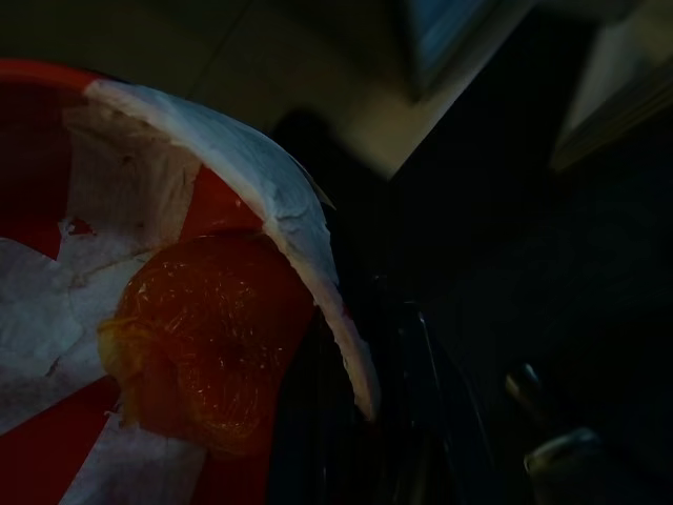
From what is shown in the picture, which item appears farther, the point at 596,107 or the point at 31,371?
the point at 596,107

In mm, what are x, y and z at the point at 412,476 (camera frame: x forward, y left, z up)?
(60, -11, -32)

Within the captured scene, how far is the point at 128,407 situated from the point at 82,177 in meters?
0.066

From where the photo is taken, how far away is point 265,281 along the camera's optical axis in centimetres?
10.3

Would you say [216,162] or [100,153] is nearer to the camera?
[216,162]

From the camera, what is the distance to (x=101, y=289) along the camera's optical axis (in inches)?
5.02

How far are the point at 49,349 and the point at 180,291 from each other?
48mm

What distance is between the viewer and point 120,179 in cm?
11.1

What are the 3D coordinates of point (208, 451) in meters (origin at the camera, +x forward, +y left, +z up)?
(0.122, 0.037, -0.058)

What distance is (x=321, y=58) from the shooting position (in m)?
0.835

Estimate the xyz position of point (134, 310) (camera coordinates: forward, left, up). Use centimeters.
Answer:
(11.6, 5.6, -1.6)

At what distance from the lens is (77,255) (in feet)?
0.409

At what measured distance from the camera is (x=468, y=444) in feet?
0.208

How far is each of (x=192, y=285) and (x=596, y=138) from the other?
61.0 cm

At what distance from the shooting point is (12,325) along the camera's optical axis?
0.385 feet

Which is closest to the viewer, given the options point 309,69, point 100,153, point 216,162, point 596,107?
point 216,162

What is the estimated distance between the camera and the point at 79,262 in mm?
125

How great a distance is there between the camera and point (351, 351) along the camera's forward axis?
2.62 inches

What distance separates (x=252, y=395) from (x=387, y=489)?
0.167 feet

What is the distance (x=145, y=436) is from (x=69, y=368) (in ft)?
0.100

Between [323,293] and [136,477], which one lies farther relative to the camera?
[136,477]

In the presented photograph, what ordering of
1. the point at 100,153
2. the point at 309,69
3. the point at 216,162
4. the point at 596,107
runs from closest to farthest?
the point at 216,162 → the point at 100,153 → the point at 596,107 → the point at 309,69

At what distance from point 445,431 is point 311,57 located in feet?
2.902
